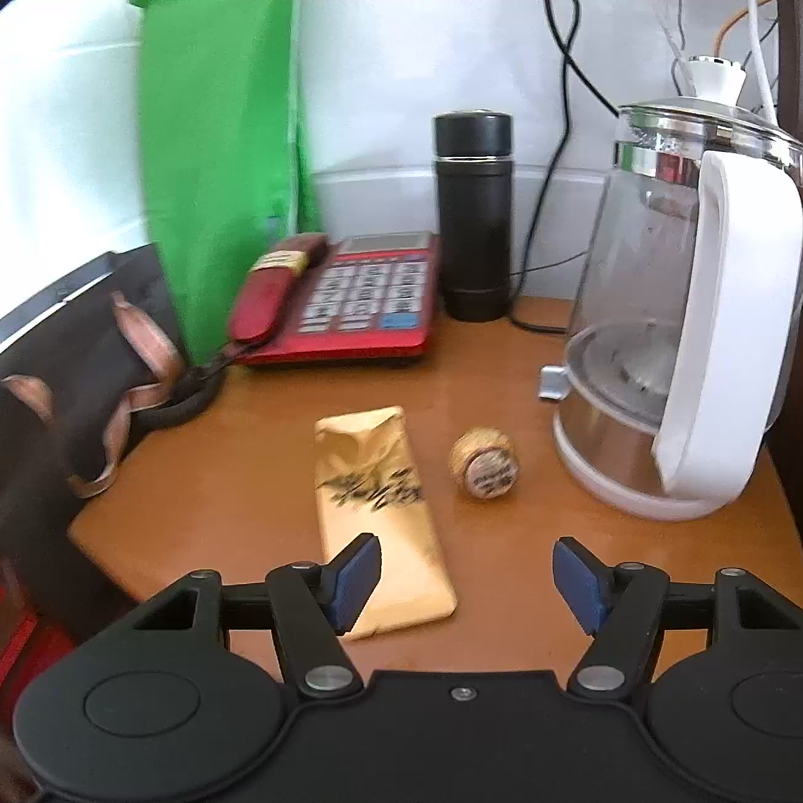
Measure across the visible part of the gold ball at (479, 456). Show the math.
True size ≈ 3.8 cm
Edges: (469, 430), (497, 497)
Apparent size = sqrt((497 - 469)^2 + (497 - 430)^2) = 73 px
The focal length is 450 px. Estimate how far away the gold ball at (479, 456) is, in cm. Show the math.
Depth = focal length * true size / apparent size = 450 * 3.8 / 73 = 23.4 cm
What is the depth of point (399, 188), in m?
0.471
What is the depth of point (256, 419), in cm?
32.0
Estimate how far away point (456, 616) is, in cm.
19.4
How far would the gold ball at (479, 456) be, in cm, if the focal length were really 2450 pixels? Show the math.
Depth = focal length * true size / apparent size = 2450 * 3.8 / 73 = 127.5 cm
